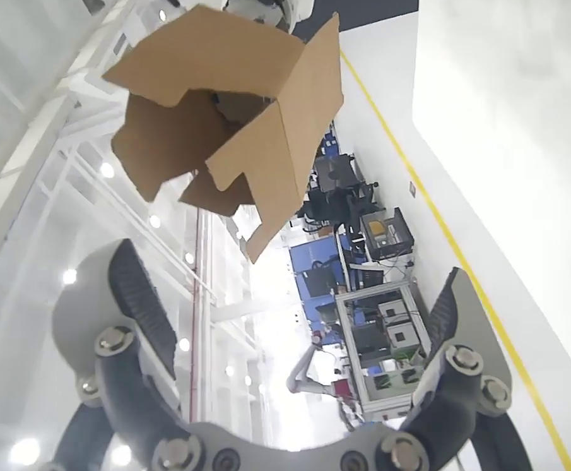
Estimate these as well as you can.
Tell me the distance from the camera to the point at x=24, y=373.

4.61 m.

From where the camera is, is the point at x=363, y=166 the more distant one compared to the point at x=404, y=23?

Yes.

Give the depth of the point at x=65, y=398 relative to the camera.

5.08 m.

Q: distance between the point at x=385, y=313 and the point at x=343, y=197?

1.80 m.

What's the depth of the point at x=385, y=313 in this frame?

3.10 m.

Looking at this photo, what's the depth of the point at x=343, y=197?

4.27 m.

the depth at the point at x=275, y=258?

8.57 m.

